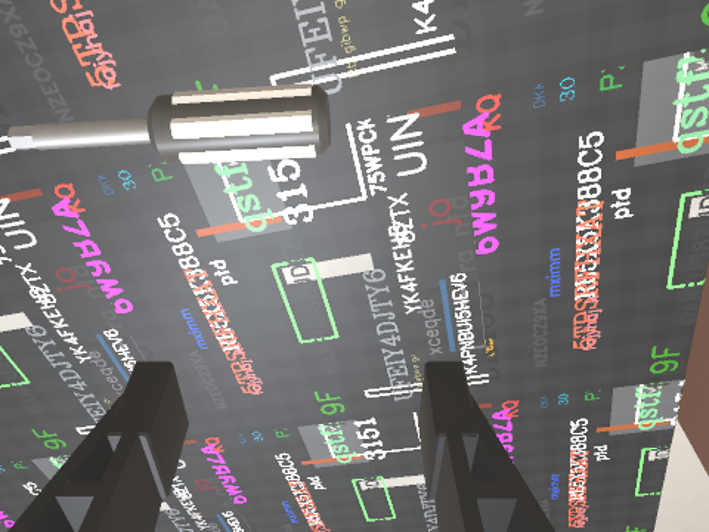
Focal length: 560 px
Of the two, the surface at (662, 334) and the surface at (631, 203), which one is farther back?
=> surface at (662, 334)
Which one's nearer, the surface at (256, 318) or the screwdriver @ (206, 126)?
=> screwdriver @ (206, 126)
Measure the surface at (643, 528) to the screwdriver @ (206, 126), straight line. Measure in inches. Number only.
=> 15.9
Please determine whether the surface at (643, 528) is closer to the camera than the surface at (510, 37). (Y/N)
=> N.
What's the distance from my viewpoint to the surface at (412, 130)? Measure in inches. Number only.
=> 8.8
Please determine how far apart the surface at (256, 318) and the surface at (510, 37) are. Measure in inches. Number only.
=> 6.7
